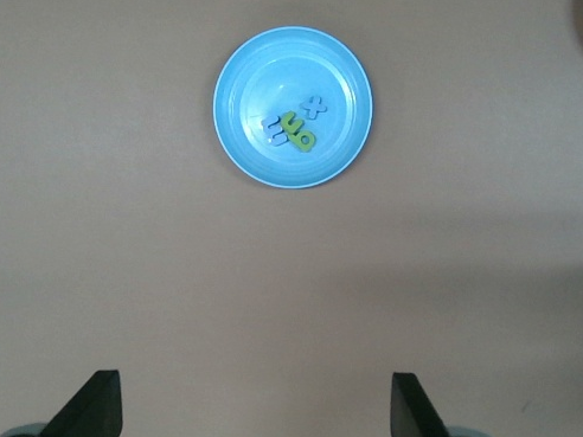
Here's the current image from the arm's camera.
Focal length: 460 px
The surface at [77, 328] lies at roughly six hundred thirty-two millimetres from the camera.
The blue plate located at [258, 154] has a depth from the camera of five hundred ninety-nine millimetres.
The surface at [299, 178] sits five hundred ninety-five millimetres from the camera.
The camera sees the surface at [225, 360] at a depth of six hundred thirty-five millimetres.
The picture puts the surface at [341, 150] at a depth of five hundred ninety-one millimetres.
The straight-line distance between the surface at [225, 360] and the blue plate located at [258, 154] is two hundred eighty-eight millimetres.
